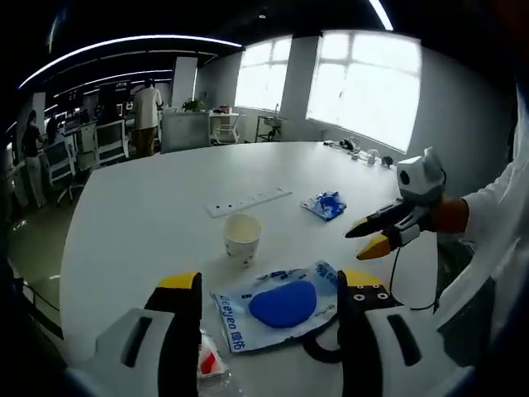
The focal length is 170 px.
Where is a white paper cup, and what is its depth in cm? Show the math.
Location: (241, 227)
Edge pixels: (235, 263), (245, 215)
Apparent span = sqrt((245 - 235)^2 + (263 - 215)^2) = 49 px
True span: about 8.7 cm
Depth = focal length * true span / apparent span = 170 * 8.7 / 49 = 30.2 cm
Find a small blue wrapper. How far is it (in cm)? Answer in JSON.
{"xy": [327, 206], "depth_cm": 52.0}
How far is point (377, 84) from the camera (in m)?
1.70
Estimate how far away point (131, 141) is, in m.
1.94
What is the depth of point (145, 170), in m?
0.58
